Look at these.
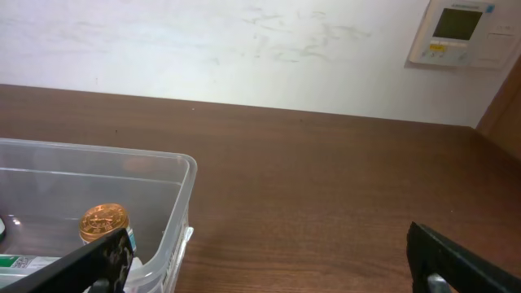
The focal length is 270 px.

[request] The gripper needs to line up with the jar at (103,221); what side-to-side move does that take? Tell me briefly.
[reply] 13.9 cm to the left or so.
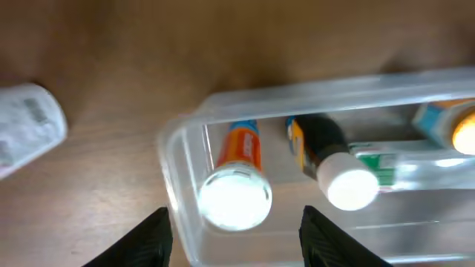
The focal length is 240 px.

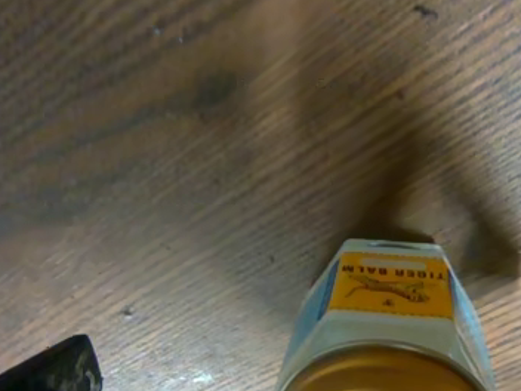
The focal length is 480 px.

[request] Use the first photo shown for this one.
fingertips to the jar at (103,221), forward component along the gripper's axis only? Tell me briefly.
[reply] 11.2 cm along the approach axis.
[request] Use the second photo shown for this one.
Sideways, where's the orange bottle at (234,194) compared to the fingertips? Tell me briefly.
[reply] About 0.1 cm to the left, I think.
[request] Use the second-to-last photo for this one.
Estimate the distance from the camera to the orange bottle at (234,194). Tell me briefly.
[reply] Estimated at 11.3 cm.
